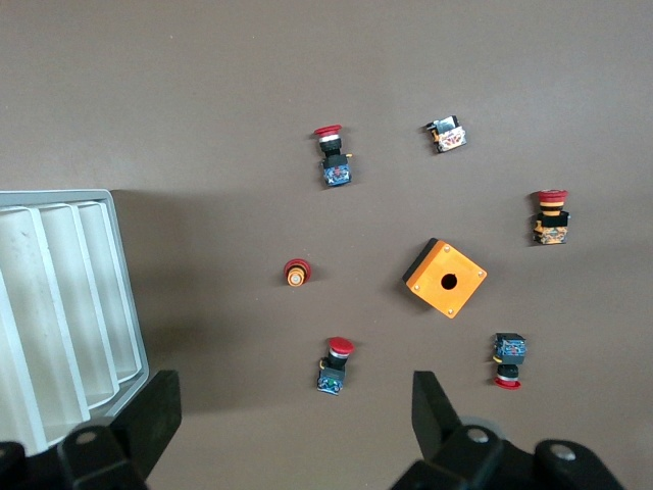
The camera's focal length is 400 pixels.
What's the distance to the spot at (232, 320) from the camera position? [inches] About 23.1 in.
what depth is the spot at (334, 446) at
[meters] About 0.625 m.
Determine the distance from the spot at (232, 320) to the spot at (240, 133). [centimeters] About 26.9 cm.
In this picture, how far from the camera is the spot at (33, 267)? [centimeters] About 40.2 cm.
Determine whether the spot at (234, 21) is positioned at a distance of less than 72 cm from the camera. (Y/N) Y.
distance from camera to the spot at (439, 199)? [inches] About 22.2 in.
